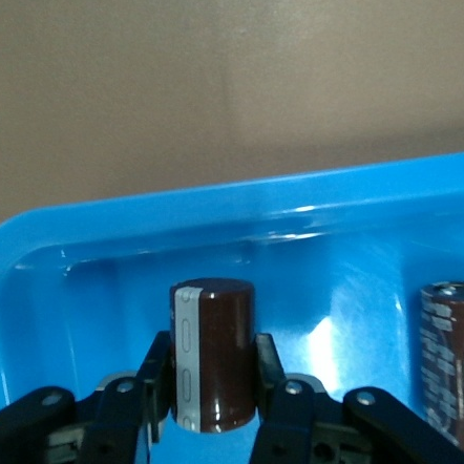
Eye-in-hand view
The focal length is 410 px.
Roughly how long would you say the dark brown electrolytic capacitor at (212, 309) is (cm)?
5
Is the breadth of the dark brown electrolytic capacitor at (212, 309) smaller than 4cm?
Yes.
